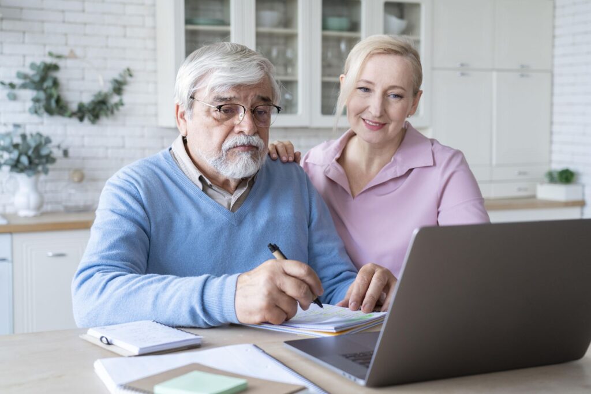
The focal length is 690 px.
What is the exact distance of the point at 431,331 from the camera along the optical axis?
107 centimetres

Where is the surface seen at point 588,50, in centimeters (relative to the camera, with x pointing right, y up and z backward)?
(210, 105, -494)

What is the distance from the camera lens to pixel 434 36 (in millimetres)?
4711

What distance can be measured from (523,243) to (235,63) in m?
1.10

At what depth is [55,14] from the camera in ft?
13.4

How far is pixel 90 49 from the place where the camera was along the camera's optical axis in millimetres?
4184

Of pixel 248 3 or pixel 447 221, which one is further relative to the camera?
pixel 248 3

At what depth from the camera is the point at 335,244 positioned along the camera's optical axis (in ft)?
6.93

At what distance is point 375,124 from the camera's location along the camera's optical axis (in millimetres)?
2322

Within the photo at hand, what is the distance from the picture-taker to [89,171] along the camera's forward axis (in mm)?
4238

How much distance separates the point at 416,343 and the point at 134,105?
140 inches

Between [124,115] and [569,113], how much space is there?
3.18 meters

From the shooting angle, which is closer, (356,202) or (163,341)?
(163,341)

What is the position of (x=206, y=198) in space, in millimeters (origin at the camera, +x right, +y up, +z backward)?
(-247, -5, -1916)

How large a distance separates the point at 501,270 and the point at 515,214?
147 inches

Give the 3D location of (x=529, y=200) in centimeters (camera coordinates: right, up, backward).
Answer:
(166, -2, -489)

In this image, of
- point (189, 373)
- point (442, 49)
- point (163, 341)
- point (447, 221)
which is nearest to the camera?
point (189, 373)

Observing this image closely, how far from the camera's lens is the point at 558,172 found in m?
4.96

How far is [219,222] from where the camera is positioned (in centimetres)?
190

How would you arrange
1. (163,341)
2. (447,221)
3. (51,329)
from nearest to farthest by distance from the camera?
(163,341) < (447,221) < (51,329)

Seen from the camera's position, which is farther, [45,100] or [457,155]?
[45,100]

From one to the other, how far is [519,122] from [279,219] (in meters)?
3.57

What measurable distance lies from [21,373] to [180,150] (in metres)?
0.97
